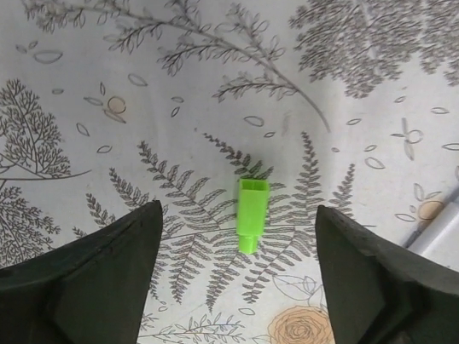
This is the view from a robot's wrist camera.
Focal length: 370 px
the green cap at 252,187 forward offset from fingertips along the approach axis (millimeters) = 19
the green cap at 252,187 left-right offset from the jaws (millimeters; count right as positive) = 8
